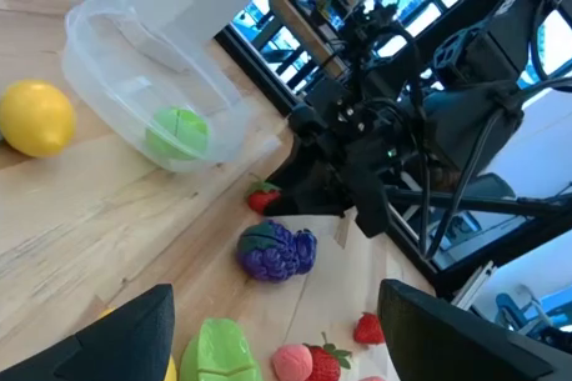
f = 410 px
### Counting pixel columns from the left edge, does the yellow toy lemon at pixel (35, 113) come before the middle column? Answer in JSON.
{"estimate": "yes"}

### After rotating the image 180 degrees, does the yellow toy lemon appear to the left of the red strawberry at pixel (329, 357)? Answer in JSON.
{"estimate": "no"}

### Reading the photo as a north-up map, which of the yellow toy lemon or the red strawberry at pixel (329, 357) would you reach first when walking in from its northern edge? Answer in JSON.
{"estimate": "the yellow toy lemon"}

